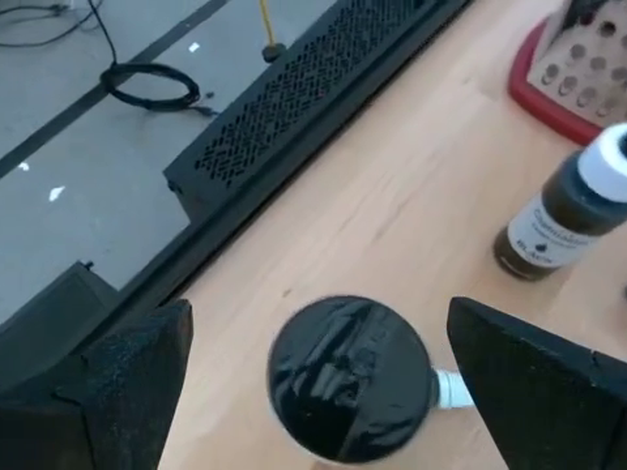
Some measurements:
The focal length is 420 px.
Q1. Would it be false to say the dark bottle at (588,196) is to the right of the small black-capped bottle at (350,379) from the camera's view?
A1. No

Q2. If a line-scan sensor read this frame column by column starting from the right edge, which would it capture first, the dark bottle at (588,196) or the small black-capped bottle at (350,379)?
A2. The dark bottle

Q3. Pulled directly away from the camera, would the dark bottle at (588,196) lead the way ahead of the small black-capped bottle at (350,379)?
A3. Yes

